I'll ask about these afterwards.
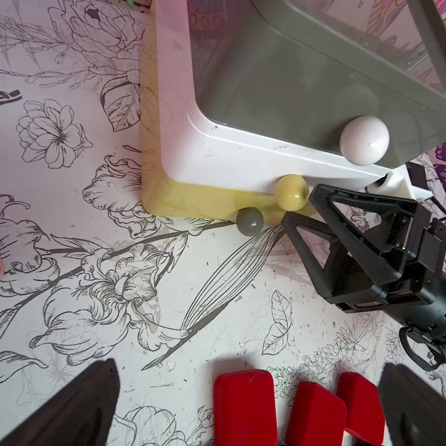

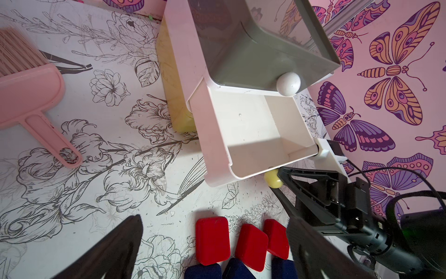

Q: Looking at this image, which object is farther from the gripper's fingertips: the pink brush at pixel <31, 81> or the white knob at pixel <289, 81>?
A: pink brush
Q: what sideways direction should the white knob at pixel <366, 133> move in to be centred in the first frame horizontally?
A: left
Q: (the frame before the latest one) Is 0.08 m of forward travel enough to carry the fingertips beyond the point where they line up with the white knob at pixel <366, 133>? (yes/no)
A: No.
